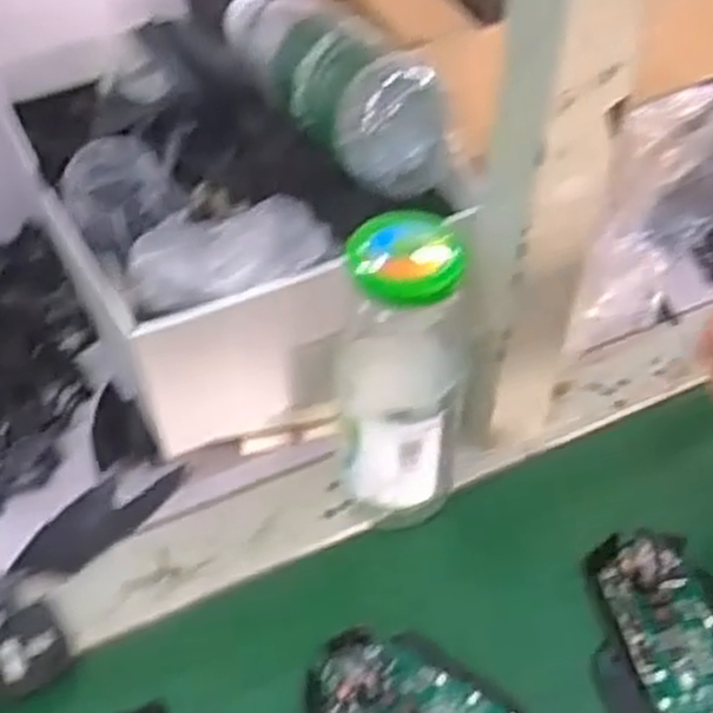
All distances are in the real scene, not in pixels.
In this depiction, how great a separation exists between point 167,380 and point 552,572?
0.268 metres

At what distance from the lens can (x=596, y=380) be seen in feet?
1.808

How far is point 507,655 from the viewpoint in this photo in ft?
1.803

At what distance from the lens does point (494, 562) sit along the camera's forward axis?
1.834 ft

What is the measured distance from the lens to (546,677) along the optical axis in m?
0.540

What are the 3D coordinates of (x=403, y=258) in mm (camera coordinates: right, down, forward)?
(20, -38, 382)

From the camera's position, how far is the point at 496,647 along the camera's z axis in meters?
0.551

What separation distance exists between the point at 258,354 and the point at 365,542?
0.179 metres

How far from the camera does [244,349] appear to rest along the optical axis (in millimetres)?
441

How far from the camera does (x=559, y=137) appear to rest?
37.1 centimetres

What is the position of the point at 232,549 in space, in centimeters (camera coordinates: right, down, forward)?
(-6.4, 10.2, 47.7)

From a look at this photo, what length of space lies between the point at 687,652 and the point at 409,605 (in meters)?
0.187

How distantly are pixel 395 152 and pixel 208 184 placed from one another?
0.103 m

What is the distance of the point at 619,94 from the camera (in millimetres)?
366

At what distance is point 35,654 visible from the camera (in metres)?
0.434

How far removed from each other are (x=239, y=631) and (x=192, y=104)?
31.3 centimetres

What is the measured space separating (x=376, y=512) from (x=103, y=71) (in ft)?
0.984

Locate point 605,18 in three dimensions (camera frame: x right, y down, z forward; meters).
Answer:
(0.088, -0.116, 0.338)
